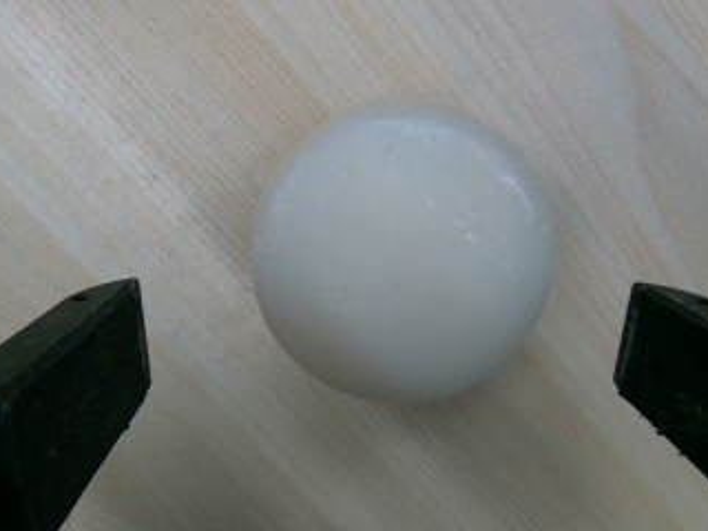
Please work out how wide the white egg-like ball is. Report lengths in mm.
63 mm.
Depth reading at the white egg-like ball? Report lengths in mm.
95 mm.
